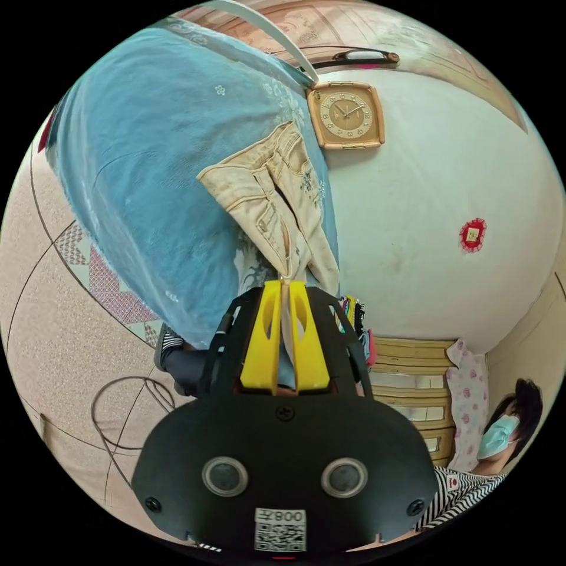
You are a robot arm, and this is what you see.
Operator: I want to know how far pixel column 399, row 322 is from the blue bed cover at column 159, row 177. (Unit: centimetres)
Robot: 234.8
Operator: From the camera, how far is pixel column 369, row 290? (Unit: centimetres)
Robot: 160.3
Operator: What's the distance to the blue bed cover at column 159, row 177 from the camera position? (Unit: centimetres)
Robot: 13.4
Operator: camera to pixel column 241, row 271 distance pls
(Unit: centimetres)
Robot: 29.4
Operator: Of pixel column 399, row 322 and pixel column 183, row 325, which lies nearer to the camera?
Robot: pixel column 183, row 325
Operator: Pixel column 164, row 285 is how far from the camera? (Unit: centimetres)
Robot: 21.0
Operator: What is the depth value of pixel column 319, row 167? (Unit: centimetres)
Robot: 75.7
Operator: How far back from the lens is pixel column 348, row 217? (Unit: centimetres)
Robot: 115.3
